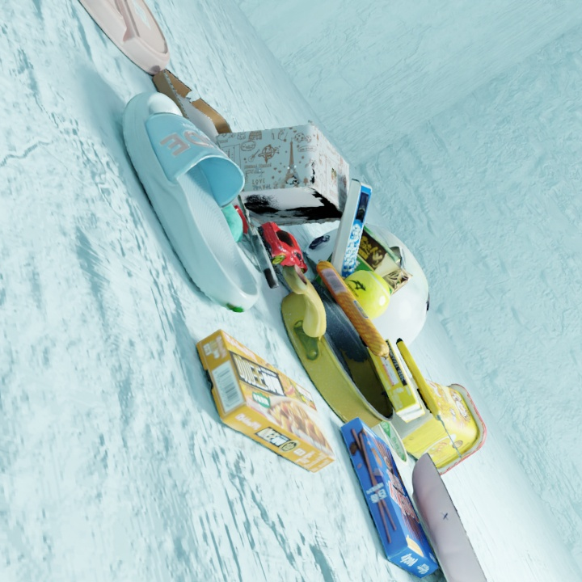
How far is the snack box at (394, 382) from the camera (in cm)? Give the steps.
Endpoints: (386, 342), (418, 417)
True size ≈ 10.5 cm
Apparent size = sqrt((418 - 386)^2 + (417 - 342)^2) = 82 px
Focal length ≈ 740 px
Depth = focal length * true size / apparent size = 740 * 10.5 / 82 = 94.8 cm
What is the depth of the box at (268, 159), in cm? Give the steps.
Endpoints: (159, 91), (346, 162)
True size ≈ 25.7 cm
Apparent size = sqrt((346 - 159)^2 + (162 - 91)^2) = 200 px
Depth = focal length * true size / apparent size = 740 * 25.7 / 200 = 95.1 cm
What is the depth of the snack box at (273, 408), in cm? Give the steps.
Endpoints: (200, 359), (334, 454)
True size ≈ 13.4 cm
Apparent size = sqrt((334 - 200)^2 + (454 - 359)^2) = 164 px
Depth = focal length * true size / apparent size = 740 * 13.4 / 164 = 60.5 cm
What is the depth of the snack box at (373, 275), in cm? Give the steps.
Endpoints: (324, 234), (419, 331)
True size ≈ 18.9 cm
Apparent size = sqrt((419 - 324)^2 + (331 - 234)^2) = 136 px
Depth = focal length * true size / apparent size = 740 * 18.9 / 136 = 102.8 cm
